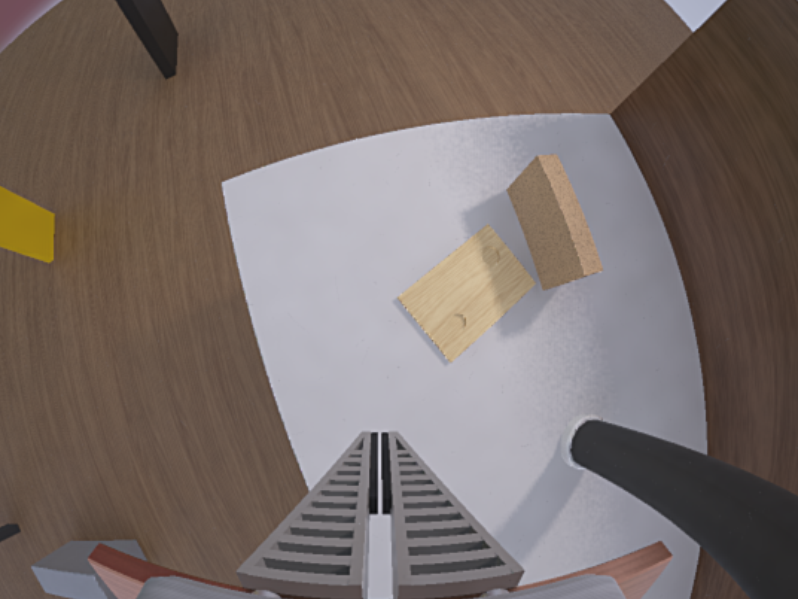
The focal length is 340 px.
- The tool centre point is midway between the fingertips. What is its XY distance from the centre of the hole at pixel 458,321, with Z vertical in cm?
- 14 centimeters.
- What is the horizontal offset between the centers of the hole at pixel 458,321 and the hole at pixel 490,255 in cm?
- 11 centimeters.
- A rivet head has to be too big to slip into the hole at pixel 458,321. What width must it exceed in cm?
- 2 centimeters.
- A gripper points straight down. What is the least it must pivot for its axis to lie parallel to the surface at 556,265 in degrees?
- 0°.
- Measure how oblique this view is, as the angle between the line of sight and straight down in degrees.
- 11°.
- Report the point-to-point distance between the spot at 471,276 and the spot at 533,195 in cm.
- 15 centimeters.
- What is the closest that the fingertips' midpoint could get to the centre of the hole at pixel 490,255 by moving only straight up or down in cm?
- 24 centimeters.
